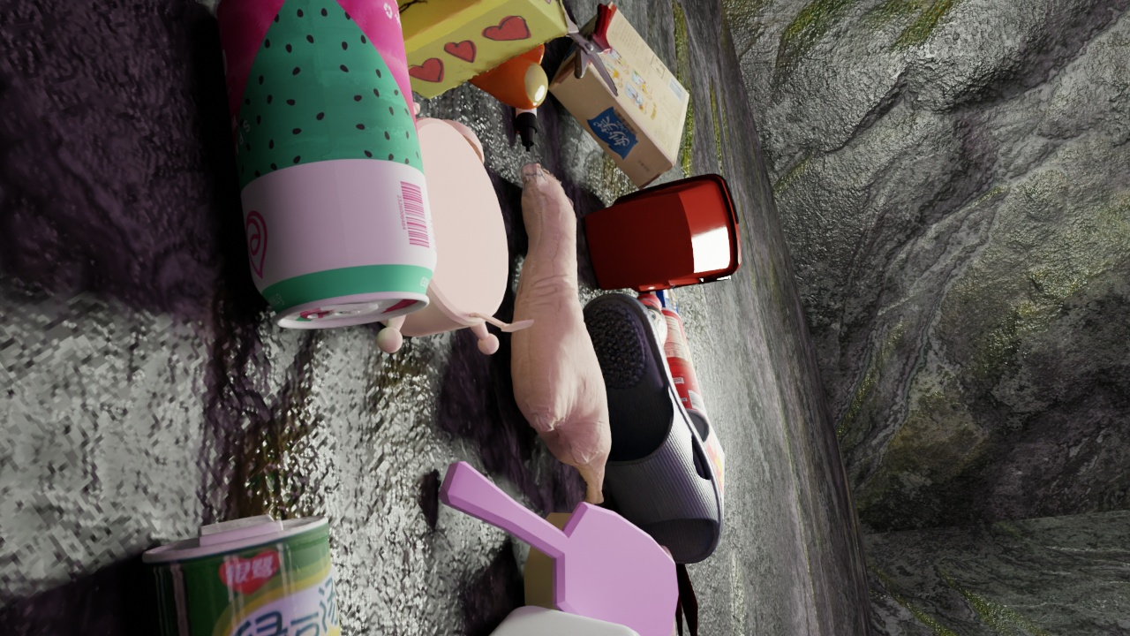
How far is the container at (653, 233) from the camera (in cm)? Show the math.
Opposite edges: (588, 250), (737, 220)
Actual size across the view ≈ 17.3 cm
Size in the image = √((737 − 588)² + (250 − 220)²) = 152 px
Focal length ≈ 810 px
Distance = focal length × actual size ÷ size in the image = 810 × 17.3 ÷ 152 = 92.2 cm
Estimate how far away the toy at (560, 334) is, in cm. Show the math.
Opposite edges: (527, 164), (585, 501)
Actual size across the view ≈ 29.0 cm
Size in the image = √((585 − 527)² + (501 − 164)²) = 342 px
Distance = focal length × actual size ÷ size in the image = 810 × 29.0 ÷ 342 = 68.7 cm
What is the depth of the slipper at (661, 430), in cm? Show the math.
Opposite edges: (644, 303), (677, 563)
Actual size across the view ≈ 24.0 cm
Size in the image = √((677 − 644)² + (563 − 303)²) = 262 px
Distance = focal length × actual size ÷ size in the image = 810 × 24.0 ÷ 262 = 74.2 cm
